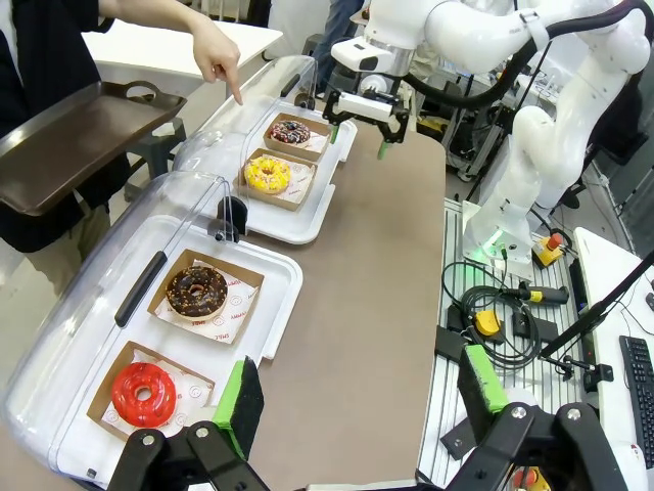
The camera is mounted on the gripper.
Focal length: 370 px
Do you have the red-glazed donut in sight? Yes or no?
yes
